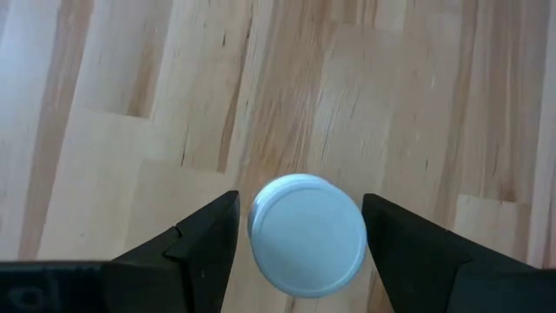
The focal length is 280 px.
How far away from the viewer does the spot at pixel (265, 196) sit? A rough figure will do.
Around 9 cm
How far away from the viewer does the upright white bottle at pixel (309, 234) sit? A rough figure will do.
Around 9 cm
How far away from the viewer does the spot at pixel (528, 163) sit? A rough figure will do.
Around 16 cm
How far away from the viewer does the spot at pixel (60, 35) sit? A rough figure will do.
Around 16 cm
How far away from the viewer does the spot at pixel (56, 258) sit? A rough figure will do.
Around 15 cm
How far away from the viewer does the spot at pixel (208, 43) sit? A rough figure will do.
Around 16 cm
